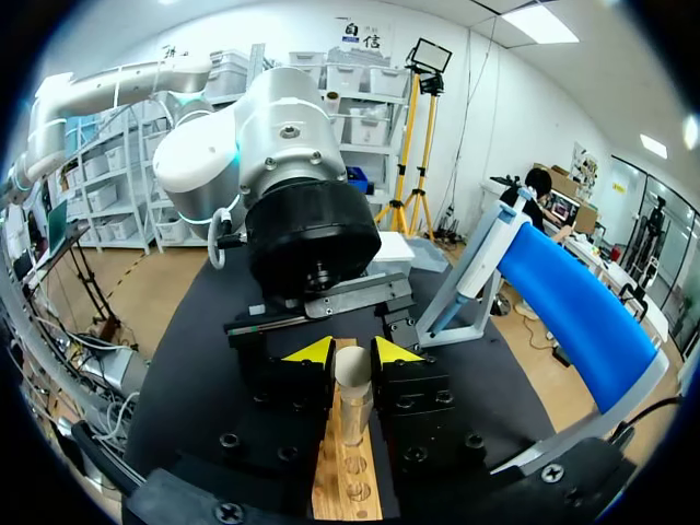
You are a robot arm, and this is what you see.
distance from camera to the point at (473,128) (meters): 2.03
the point at (391,197) depth (from camera) (meters): 1.88
larger camera distance the point at (469,167) or the point at (312,296): point at (469,167)
nearest pick (the point at (400,218), the point at (510,155)): point at (400,218)
